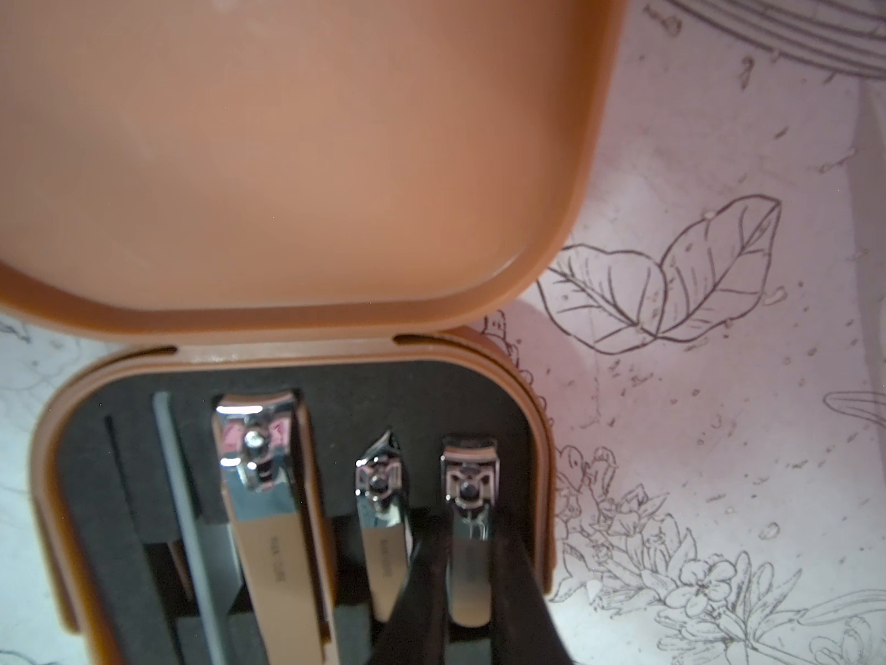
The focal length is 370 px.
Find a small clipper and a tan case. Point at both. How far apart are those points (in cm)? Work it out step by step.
Small clipper: at (470, 458), depth ≈ 8.9 cm
Tan case: at (238, 183), depth ≈ 6.9 cm
Offset across the image ≈ 6.9 cm
Depth offset = 8.9 - 6.9 = 2.0 cm
Straight-line distance = sqrt(offset across the image^2 + depth offset^2) = sqrt(6.9^2 + 2.0^2) = 7.2 cm
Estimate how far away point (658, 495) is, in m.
0.110
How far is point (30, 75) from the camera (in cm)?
6.1
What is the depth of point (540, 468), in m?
0.091
